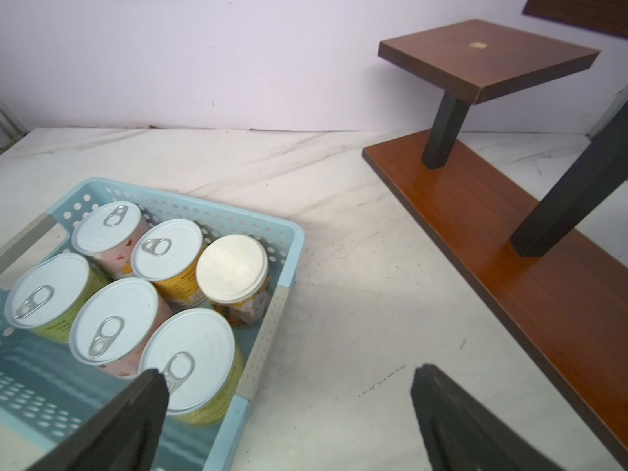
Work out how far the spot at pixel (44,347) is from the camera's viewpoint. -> about 262 millimetres
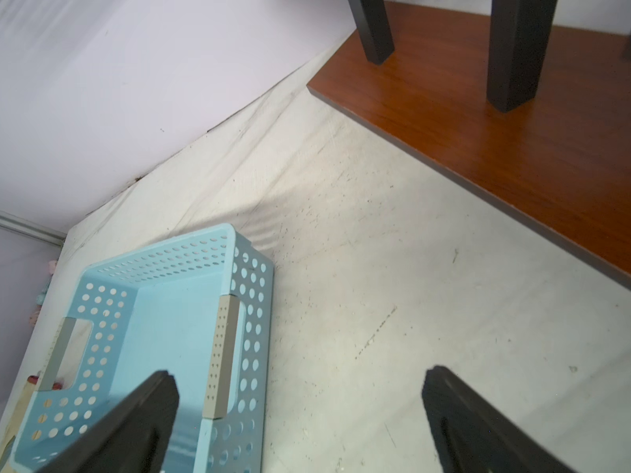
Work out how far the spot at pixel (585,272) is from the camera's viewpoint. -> about 189 millimetres
